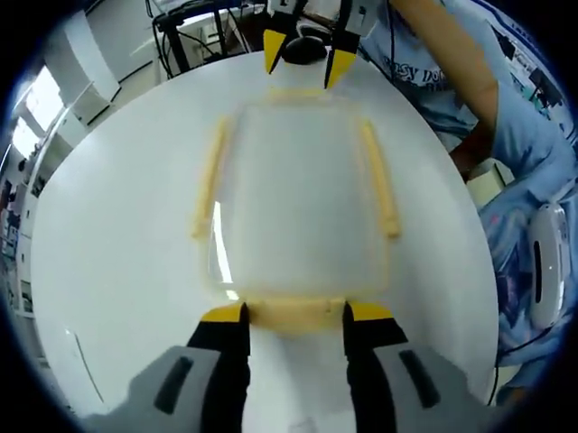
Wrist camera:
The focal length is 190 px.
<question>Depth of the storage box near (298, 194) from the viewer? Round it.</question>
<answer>approx. 6 inches</answer>
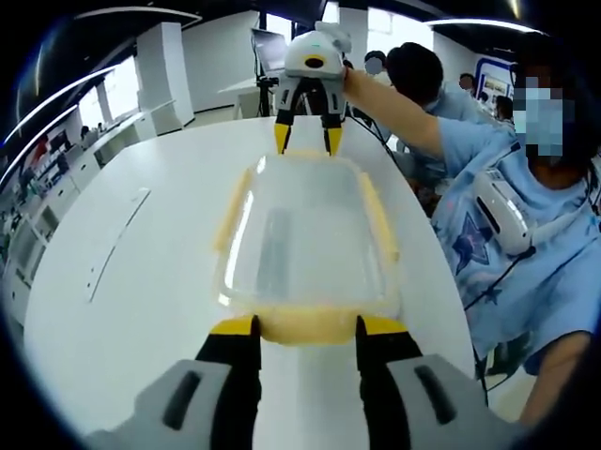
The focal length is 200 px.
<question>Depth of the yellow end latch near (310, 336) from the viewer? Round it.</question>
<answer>approx. 4 inches</answer>
